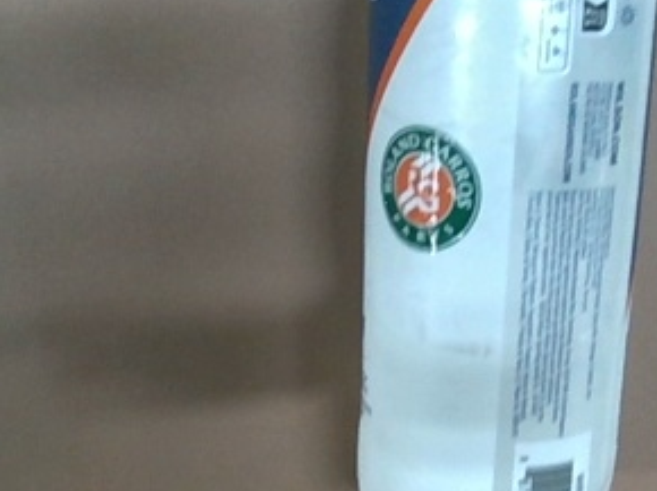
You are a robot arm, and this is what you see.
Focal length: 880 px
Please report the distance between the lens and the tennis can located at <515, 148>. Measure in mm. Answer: 199 millimetres
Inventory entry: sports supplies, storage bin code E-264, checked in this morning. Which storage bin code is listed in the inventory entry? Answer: The listed storage bin code is E-264.
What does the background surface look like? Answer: A plain brown surface
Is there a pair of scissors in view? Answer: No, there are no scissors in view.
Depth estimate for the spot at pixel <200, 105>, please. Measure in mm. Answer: 270 millimetres
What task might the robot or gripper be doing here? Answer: Possibly approaching or inspecting a container
